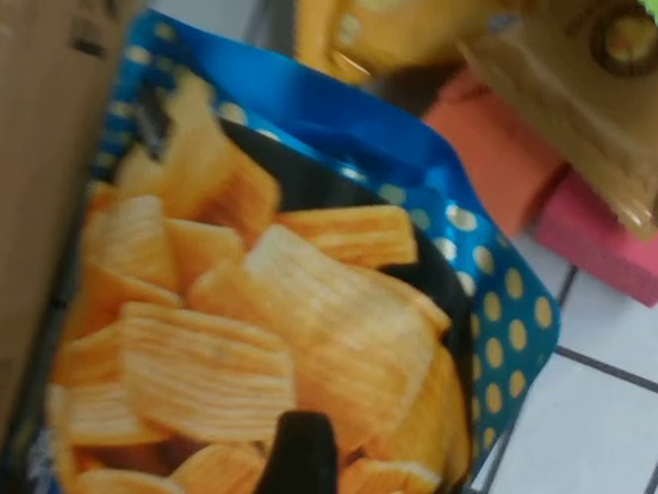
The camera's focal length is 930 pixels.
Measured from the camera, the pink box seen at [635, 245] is 9 inches away.
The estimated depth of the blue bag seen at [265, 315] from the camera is 8 inches.
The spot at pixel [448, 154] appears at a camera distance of 9 inches.
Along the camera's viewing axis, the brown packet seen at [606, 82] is 9 inches out.
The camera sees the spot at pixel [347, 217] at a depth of 8 inches.
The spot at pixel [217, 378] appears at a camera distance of 9 inches.
